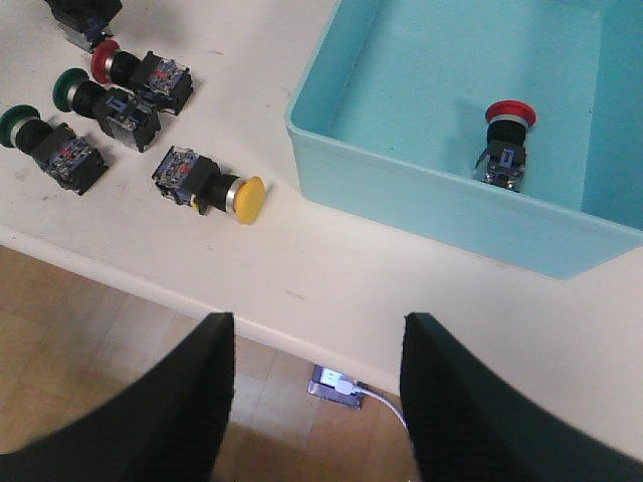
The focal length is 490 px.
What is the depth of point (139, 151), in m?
0.41
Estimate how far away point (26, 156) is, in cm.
40.7
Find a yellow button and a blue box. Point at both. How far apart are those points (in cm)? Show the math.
Yellow button: pixel (251, 195), depth ≈ 37.3 cm
Blue box: pixel (405, 75), depth ≈ 45.4 cm
Difference across the image ≈ 17.3 cm
Depth difference = 45.4 − 37.3 = 8.1 cm
Distance = √(difference across the image² + depth difference²) = √(17.3² + 8.1²) = 19.1 cm
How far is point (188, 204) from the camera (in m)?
0.39
